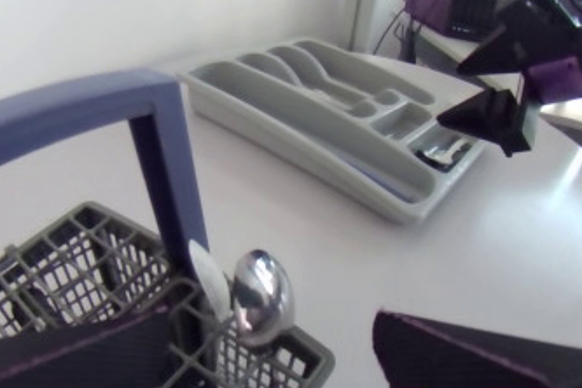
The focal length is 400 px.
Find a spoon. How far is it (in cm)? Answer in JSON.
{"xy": [261, 296], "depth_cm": 12.7}
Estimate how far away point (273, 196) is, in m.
0.40
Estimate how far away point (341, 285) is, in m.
0.32
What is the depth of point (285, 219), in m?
0.37
